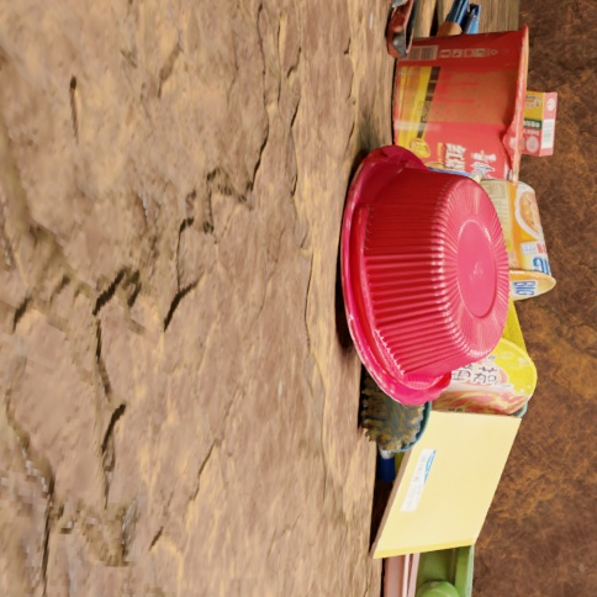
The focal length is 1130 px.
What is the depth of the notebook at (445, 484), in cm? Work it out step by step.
Endpoints: (371, 555), (519, 419)
True span ≈ 19.5 cm
Apparent span = sqrt((519 - 371)^2 + (555 - 419)^2) = 201 px
Distance from the camera = focal length * true span / apparent span = 1130 * 19.5 / 201 = 109.6 cm
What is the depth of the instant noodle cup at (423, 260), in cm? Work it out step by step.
Endpoints: (405, 148), (405, 405)
True span ≈ 18.9 cm
Apparent span = 405 - 148 = 257 px
Distance from the camera = focal length * true span / apparent span = 1130 * 18.9 / 257 = 83.1 cm
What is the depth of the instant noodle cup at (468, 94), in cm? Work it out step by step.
Endpoints: (475, 34), (476, 179)
True span ≈ 12.8 cm
Apparent span = sqrt((476 - 475)^2 + (179 - 34)^2) = 145 px
Distance from the camera = focal length * true span / apparent span = 1130 * 12.8 / 145 = 99.8 cm
